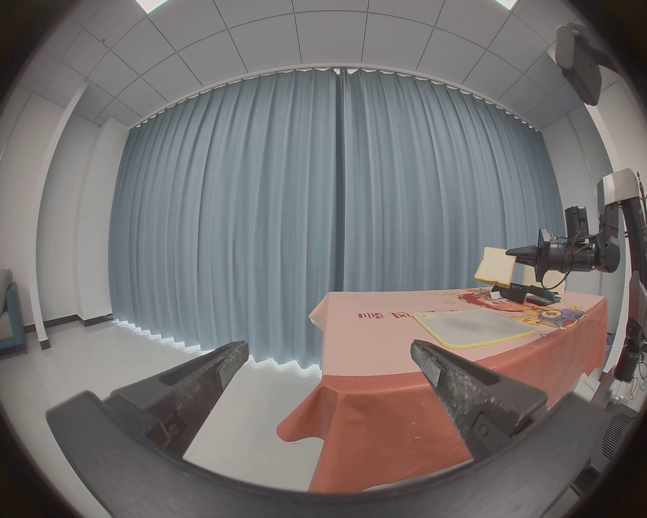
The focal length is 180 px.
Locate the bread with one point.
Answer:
(494,266)

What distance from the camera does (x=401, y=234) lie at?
1.216 meters

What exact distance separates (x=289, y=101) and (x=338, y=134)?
0.582 m

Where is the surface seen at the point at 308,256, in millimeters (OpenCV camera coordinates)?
(-98, -2, 1245)

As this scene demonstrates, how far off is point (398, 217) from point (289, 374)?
145.2cm

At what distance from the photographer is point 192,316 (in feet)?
4.301

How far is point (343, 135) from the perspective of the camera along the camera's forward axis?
1.242 meters

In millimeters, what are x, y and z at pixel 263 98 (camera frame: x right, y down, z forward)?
(-570, -1541, 1293)

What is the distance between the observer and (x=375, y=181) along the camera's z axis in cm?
122.0

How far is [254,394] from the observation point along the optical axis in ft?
3.111

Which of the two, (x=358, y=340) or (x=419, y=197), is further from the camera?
(x=419, y=197)

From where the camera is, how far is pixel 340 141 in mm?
1255

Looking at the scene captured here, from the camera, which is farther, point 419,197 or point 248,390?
point 419,197

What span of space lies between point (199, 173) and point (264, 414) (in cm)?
192.6

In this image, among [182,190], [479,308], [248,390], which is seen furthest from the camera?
[182,190]

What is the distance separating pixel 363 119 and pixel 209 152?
1.411m

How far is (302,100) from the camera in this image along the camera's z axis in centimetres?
126.7

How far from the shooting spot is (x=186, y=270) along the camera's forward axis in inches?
51.53
